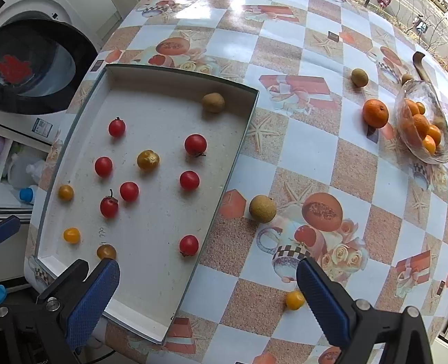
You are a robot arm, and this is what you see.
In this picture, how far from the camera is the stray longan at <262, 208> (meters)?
0.198
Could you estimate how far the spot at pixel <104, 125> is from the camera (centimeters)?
24.3
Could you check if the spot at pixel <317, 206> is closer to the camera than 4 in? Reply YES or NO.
NO.
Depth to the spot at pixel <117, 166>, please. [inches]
9.1
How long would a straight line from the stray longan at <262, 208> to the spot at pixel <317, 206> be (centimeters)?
7.0
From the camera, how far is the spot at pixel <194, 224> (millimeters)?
218
